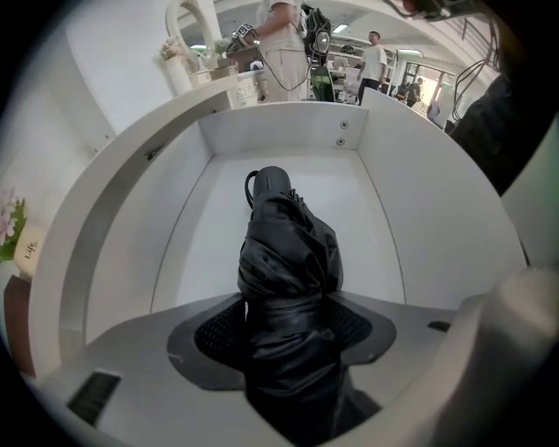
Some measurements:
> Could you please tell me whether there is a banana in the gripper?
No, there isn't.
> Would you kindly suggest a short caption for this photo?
Gripper holding a folded black umbrella
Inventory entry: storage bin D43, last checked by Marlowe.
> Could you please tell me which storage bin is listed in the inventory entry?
The storage bin listed is D43.
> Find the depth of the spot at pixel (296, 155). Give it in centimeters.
Estimated at 21.2 centimetres.
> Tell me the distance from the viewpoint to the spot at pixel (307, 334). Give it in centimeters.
Approximately 7.2 centimetres.
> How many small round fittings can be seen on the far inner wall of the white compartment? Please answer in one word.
Two
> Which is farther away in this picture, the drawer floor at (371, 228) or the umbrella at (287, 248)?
The drawer floor, it's more distant.
